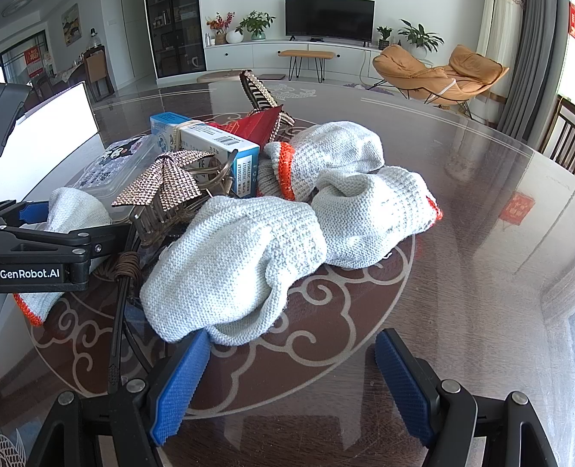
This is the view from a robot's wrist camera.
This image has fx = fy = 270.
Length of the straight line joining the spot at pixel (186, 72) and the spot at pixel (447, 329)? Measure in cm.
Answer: 394.7 centimetres.
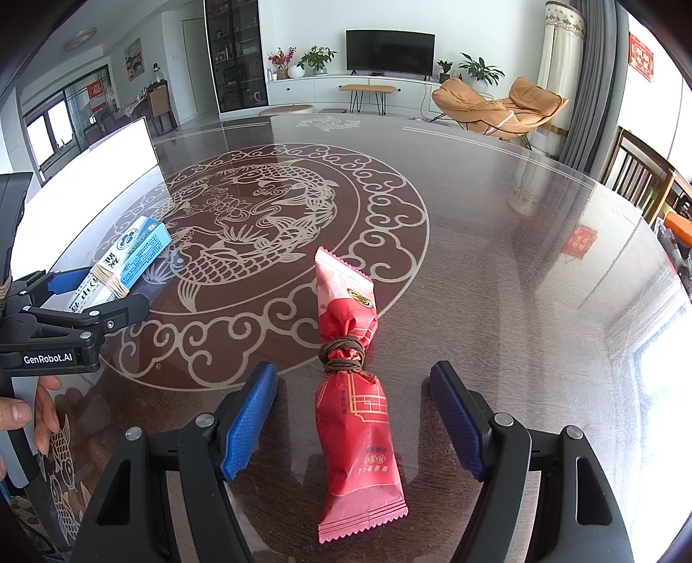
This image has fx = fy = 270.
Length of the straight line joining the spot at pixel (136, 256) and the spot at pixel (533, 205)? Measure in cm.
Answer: 36.1 centimetres.
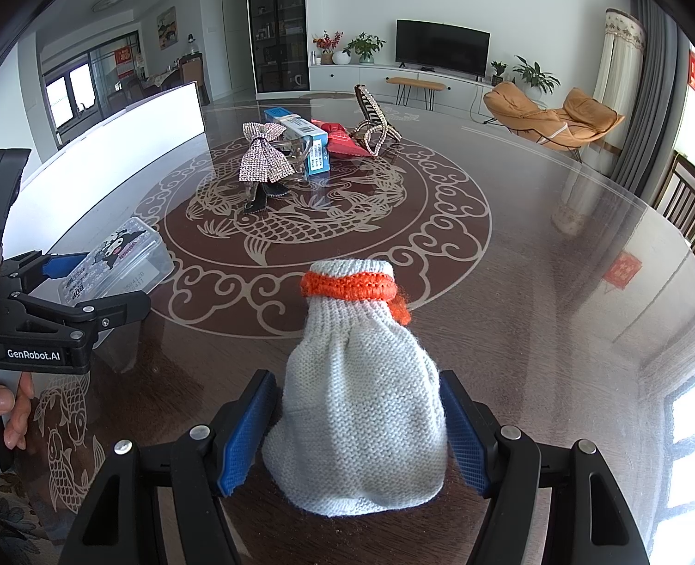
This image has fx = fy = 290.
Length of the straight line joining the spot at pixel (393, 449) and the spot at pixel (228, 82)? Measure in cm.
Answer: 497.2 centimetres.
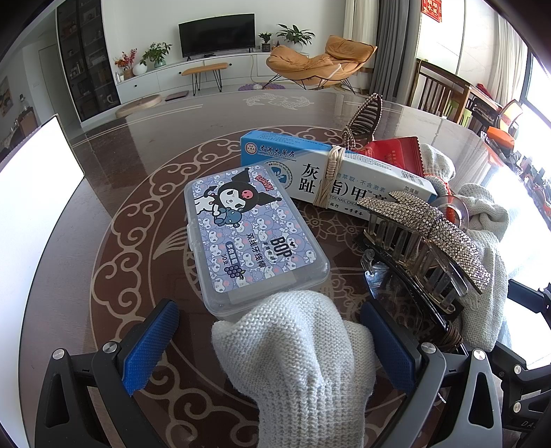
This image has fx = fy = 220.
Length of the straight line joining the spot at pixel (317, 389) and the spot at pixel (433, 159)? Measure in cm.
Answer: 20.6 centimetres.
